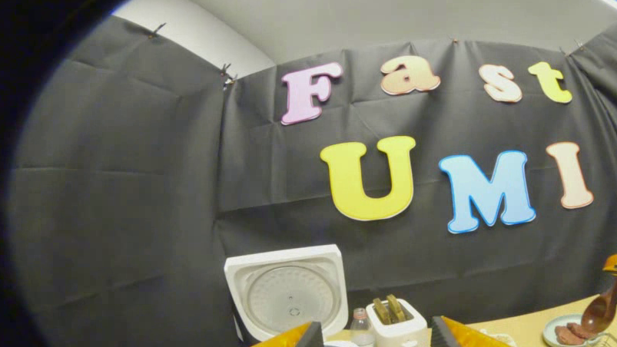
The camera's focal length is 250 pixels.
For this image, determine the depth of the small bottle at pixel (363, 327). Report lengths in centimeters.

50.1 cm

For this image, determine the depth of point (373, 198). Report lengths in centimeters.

87.9 cm

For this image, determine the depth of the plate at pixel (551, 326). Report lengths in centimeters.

30.4 cm

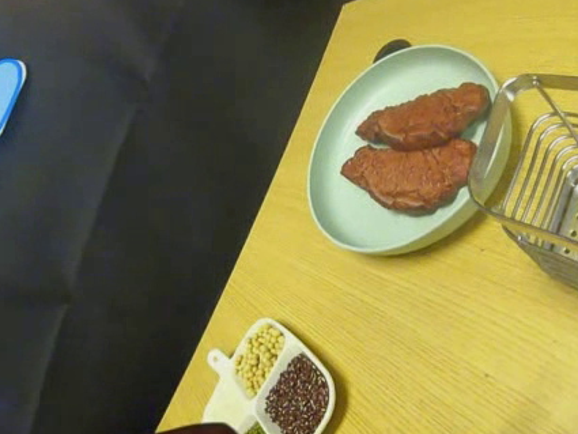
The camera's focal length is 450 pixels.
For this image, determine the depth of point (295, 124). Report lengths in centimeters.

62.2 cm

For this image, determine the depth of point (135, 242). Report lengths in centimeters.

54.3 cm

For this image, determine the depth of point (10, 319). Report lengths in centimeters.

46.9 cm

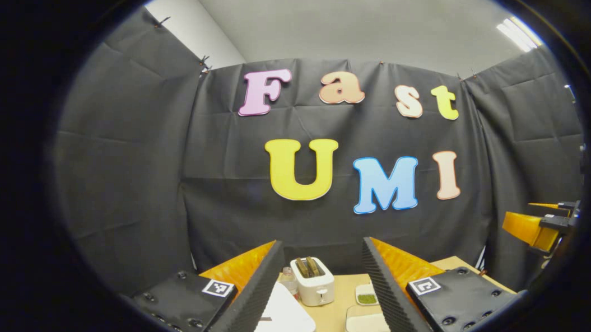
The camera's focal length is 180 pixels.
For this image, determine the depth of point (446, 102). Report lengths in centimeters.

65.5 cm

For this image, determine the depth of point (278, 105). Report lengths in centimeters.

76.7 cm

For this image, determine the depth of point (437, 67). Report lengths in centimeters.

141.4 cm

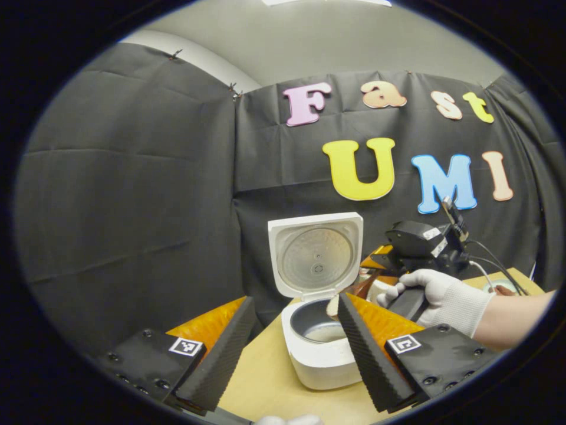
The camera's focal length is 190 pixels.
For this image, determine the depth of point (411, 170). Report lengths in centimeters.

74.0 cm

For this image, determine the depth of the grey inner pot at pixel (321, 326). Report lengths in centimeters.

48.6 cm

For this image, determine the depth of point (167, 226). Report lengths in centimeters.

65.4 cm

